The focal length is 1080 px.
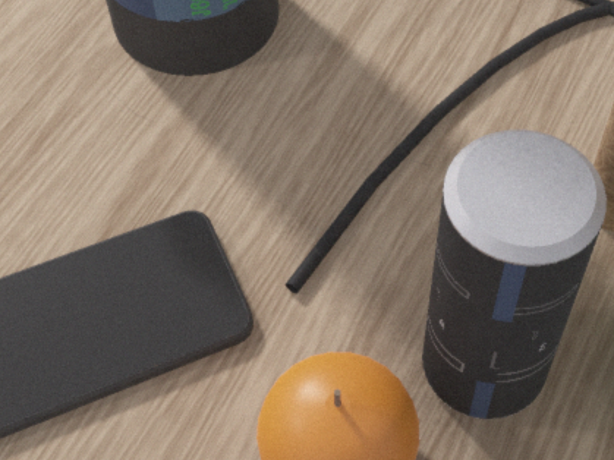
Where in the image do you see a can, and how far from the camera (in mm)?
(507, 268), 339 mm

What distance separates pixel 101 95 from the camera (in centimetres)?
54.4

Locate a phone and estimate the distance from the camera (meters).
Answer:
(63, 334), 0.464 meters

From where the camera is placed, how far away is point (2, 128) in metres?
0.535

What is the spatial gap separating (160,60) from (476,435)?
244mm

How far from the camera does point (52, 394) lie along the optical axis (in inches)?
17.70

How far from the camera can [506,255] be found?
0.335 metres

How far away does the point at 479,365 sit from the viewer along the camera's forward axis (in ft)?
1.314

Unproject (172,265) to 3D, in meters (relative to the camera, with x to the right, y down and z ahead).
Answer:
(-0.059, 0.016, 0.480)

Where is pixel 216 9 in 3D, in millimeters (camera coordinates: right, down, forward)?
(-43, -105, 513)

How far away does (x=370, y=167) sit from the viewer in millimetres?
515

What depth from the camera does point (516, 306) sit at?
35.8 cm

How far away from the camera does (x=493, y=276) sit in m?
0.345
